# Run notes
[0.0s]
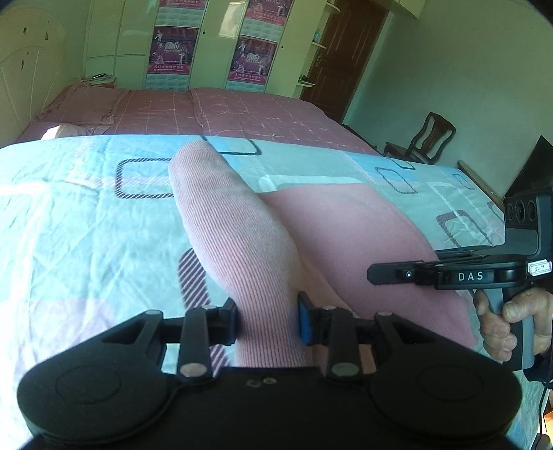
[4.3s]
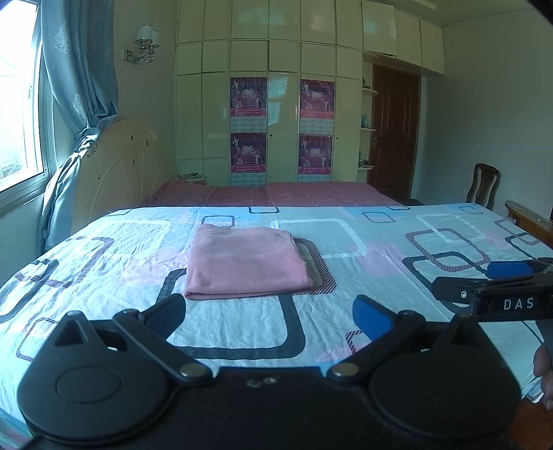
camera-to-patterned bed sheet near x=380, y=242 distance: 0.70m
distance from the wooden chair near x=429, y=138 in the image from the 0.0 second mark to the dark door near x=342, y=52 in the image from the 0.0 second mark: 1.56m
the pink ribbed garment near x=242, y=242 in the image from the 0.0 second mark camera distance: 0.14m
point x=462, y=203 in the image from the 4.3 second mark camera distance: 1.05m
